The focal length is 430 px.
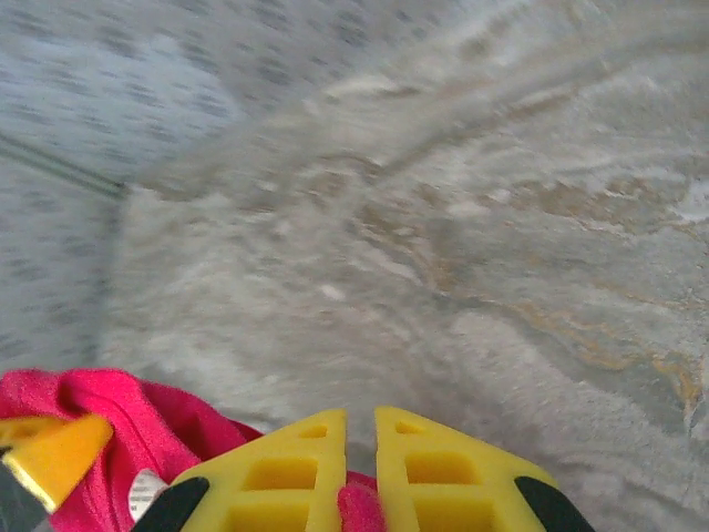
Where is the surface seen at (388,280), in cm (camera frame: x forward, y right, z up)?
(40.8, 3.0, -1.4)

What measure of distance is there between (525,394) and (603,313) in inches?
3.16

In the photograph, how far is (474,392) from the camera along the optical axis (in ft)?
1.113

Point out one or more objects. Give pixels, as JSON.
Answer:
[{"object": "shirt", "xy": [367, 509]}]

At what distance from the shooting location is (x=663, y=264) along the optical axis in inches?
11.50

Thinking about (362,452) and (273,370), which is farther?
(273,370)

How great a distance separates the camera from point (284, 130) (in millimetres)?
550

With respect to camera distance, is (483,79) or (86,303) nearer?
(483,79)

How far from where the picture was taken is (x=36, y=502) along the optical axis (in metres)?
0.181

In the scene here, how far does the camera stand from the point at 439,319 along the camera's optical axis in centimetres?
37.1

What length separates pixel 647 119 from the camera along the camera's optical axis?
320mm

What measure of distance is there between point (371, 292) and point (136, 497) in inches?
11.51

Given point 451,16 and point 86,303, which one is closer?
point 451,16

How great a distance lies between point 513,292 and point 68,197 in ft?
2.427

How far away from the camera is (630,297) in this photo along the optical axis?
0.297m

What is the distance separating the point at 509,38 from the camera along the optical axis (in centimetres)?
40.3

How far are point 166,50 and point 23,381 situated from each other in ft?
1.458

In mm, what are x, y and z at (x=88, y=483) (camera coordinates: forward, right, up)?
(193, -121, -98)
